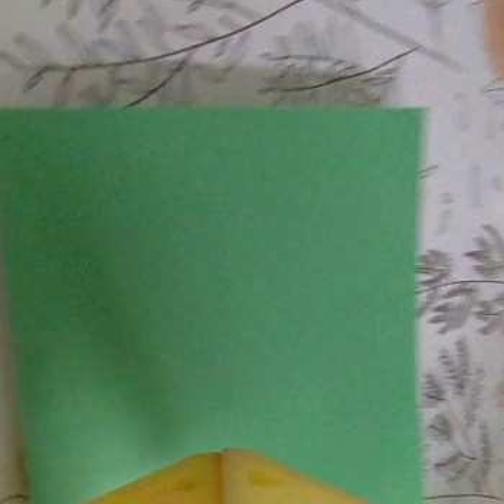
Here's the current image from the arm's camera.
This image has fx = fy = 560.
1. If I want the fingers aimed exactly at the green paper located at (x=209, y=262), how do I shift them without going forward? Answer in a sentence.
The offset is 0 centimetres to the left and 3 centimetres up.
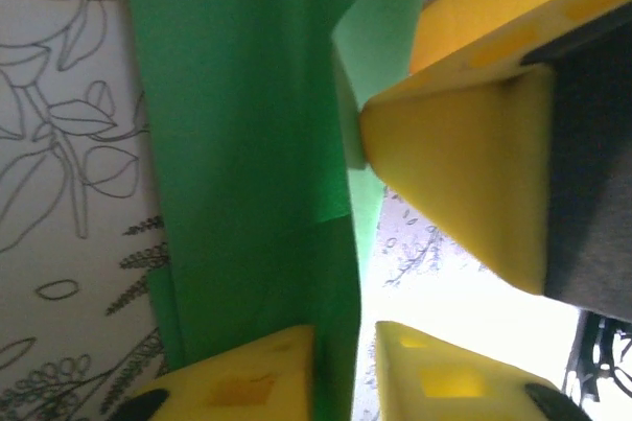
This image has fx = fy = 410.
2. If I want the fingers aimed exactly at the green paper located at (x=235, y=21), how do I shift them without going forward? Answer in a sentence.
The offset is 2 centimetres to the left and 7 centimetres up.
